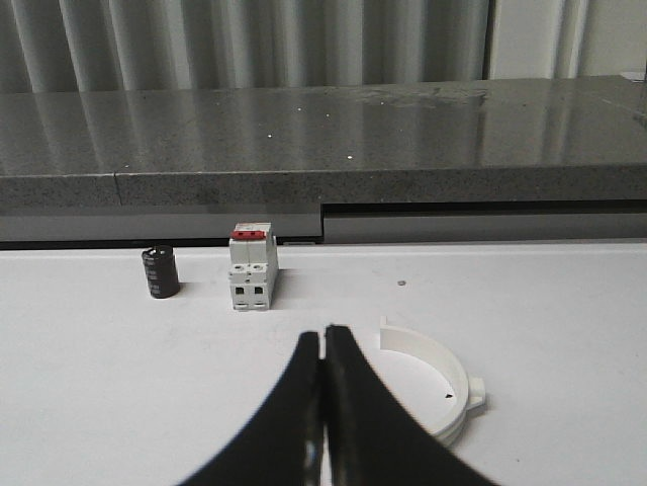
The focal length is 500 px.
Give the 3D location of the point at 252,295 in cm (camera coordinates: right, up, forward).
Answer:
(-6.4, -6.0, 47.0)

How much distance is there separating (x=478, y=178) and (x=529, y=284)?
12.5cm

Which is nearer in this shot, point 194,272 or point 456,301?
point 456,301

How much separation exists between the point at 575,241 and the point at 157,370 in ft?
1.561

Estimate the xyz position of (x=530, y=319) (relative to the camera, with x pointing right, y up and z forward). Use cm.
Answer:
(18.9, -7.9, 45.0)

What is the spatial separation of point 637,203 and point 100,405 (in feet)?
1.956

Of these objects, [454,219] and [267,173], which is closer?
[267,173]

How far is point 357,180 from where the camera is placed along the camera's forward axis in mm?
555

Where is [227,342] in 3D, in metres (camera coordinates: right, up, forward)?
(-0.080, -0.097, 0.434)

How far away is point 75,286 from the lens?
0.535 meters

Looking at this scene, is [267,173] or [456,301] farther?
[267,173]

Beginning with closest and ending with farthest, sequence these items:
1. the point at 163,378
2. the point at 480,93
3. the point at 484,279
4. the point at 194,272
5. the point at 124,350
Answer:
the point at 163,378 → the point at 124,350 → the point at 484,279 → the point at 194,272 → the point at 480,93

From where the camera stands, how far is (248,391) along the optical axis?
380 millimetres

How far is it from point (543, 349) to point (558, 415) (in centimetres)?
7.3

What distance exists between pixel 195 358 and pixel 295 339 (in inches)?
3.36

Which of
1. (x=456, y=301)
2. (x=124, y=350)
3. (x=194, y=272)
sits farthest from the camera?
(x=194, y=272)

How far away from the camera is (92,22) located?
1.079 meters

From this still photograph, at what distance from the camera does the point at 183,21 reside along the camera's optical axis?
1.045 metres

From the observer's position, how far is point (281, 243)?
0.613m

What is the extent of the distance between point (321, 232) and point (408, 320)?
0.625 feet

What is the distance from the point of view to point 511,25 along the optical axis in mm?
1063

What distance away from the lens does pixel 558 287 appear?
49.8 centimetres

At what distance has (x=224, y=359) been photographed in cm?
41.4
